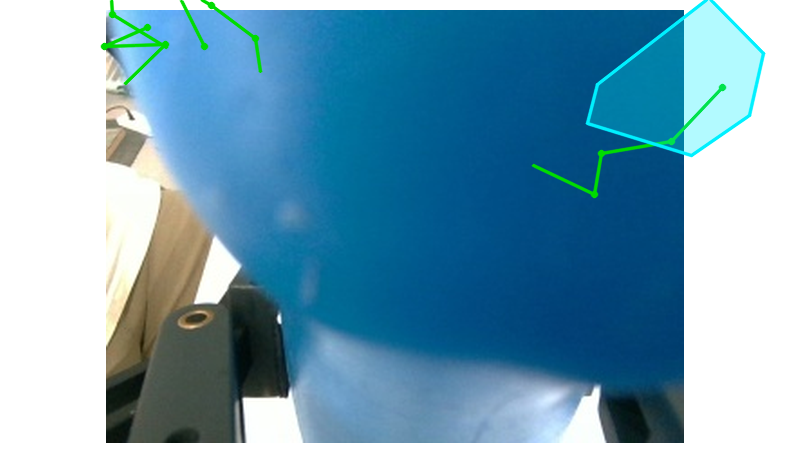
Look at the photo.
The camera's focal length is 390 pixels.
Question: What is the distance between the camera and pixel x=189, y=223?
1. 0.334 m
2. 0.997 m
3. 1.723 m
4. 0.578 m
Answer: 1

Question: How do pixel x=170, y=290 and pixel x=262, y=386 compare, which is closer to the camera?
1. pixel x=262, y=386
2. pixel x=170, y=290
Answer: 1

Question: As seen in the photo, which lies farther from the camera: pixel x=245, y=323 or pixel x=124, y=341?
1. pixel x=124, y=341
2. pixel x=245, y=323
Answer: 1

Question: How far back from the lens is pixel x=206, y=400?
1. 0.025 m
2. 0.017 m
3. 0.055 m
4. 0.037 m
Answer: 3

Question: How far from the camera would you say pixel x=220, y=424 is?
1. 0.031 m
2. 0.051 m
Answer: 2

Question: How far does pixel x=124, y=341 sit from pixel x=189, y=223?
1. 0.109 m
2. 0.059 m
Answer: 1

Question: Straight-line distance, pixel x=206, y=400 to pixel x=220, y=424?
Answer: 0.005 m

